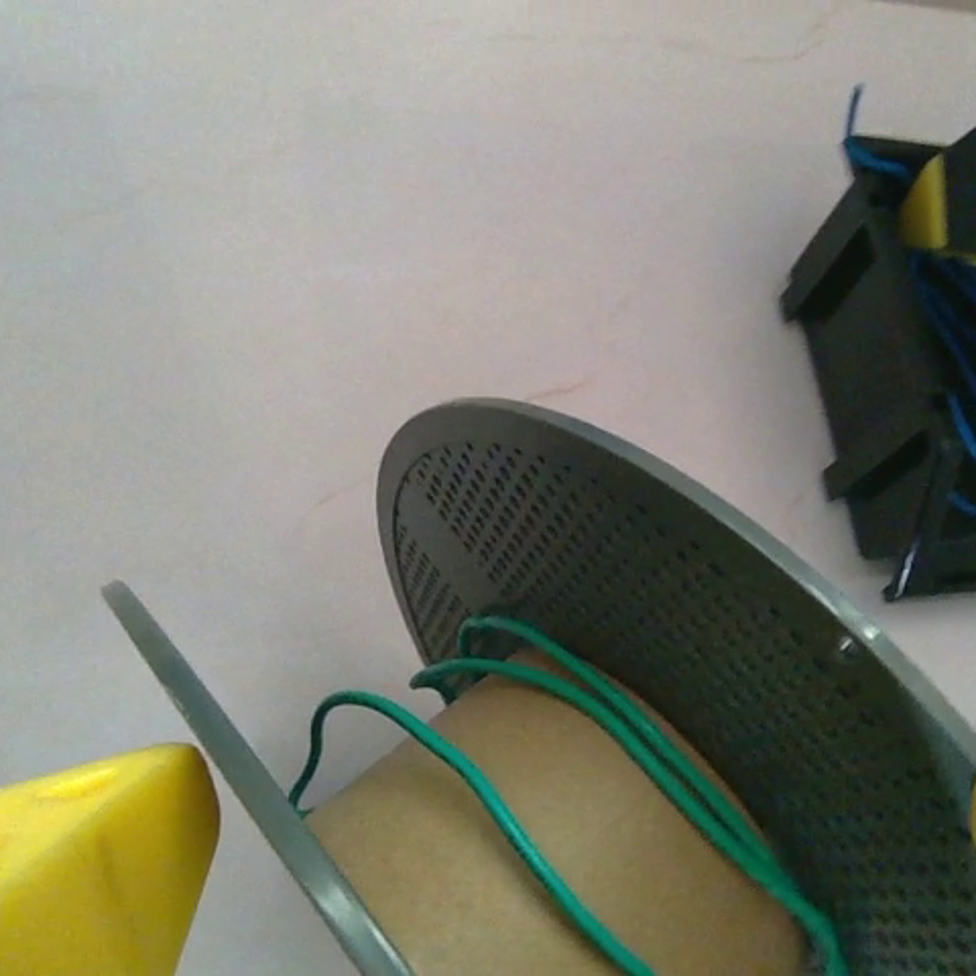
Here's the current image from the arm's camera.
What is the remaining forward travel for the fingers to reach the black tray at pixel (863, 346)? Tell me briefly.
Around 0.243 metres forward.
Exercise: find the lateral displacement from the fingertips to the black tray at pixel (863, 346). Tell me briefly.
0.110 metres to the right, approximately.
